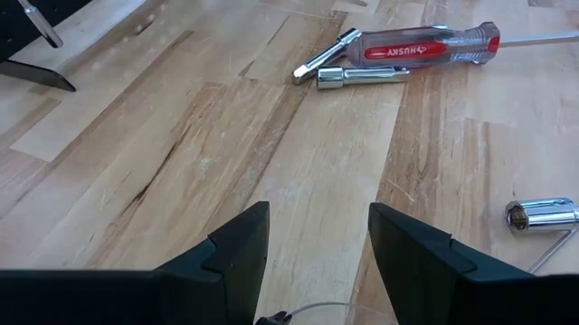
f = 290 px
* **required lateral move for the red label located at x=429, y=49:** right
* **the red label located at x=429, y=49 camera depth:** 21.5 cm
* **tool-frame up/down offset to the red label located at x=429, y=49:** 6.3 cm up
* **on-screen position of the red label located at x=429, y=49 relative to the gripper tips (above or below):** above
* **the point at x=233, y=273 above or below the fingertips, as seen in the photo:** below
